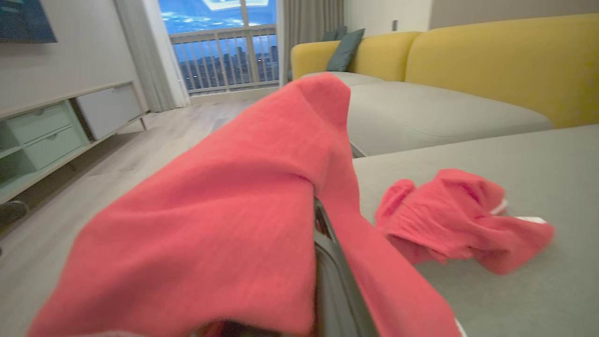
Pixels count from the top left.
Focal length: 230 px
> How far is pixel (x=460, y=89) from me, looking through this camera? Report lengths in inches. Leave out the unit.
50.7
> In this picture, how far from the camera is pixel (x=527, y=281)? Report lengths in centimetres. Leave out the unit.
25.9
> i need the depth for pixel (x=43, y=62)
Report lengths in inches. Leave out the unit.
68.4
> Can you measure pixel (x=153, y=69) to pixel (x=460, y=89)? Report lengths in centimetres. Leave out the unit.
371.7
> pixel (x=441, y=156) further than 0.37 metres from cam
yes
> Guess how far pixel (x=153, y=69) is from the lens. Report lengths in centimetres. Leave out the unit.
328.2
